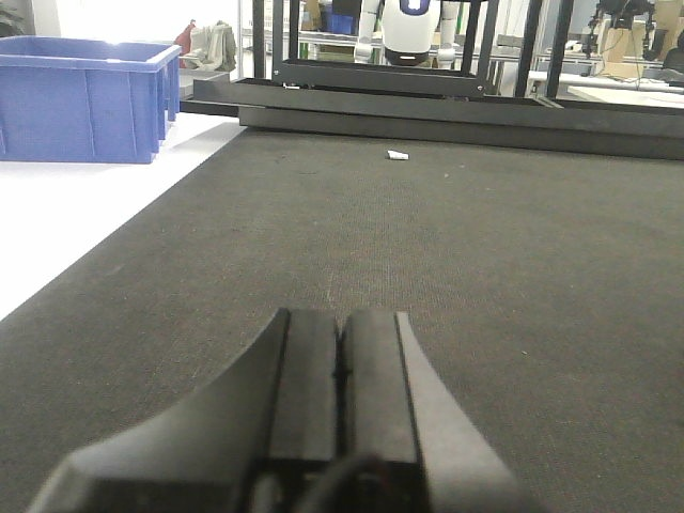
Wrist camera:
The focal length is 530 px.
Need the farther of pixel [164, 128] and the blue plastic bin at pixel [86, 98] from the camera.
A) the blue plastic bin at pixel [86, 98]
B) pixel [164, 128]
B)
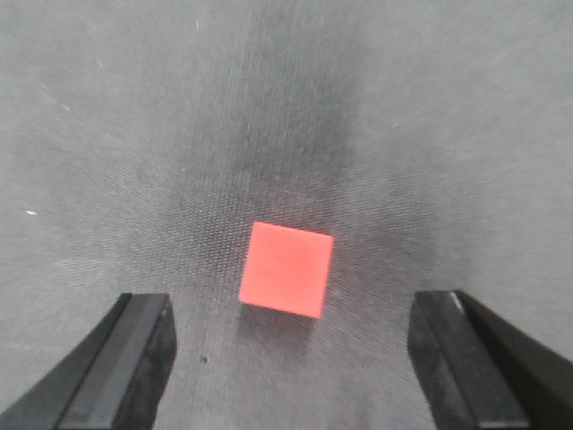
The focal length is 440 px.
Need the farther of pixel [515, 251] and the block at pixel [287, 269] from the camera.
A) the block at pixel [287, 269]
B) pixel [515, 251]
B)
